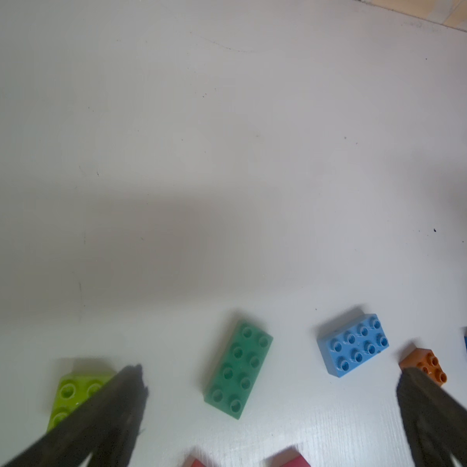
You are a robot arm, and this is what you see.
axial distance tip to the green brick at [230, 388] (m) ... 0.069
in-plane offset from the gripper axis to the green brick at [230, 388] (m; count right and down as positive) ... -0.033, 0.107
